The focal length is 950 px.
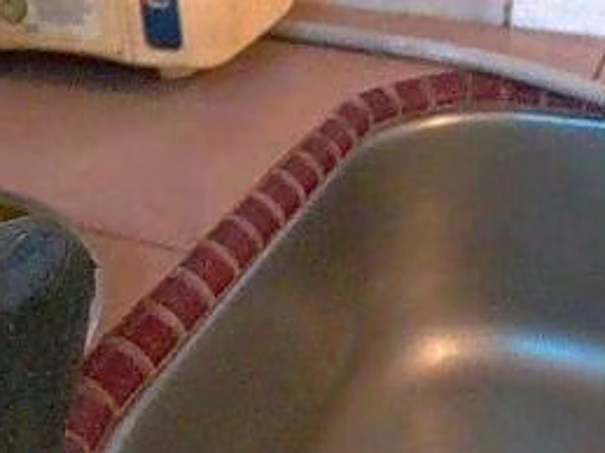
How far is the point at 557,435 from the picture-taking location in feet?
1.439

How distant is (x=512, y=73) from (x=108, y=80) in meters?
0.187

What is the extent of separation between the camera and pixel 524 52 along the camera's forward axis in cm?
45.9

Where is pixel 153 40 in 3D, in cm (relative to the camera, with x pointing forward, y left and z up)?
(39.8, 6.4, 7.9)

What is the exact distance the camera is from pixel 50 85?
43.6 cm

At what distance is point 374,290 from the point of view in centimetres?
43.2

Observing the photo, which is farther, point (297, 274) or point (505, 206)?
point (505, 206)

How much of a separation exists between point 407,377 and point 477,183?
0.100 meters

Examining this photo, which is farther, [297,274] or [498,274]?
[498,274]

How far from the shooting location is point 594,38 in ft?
1.544

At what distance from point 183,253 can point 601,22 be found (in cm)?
26.9

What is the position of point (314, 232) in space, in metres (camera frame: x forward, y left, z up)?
(0.374, -0.004, -0.002)

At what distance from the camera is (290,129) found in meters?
0.398

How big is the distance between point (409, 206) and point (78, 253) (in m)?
0.338

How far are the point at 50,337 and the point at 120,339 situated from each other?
20.1cm

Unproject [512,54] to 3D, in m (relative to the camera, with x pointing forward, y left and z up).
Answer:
(0.457, -0.103, 0.085)

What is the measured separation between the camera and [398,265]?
437mm

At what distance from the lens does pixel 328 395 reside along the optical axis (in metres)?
0.414

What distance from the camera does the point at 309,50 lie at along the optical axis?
46.7 centimetres

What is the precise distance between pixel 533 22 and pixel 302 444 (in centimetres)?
24.9
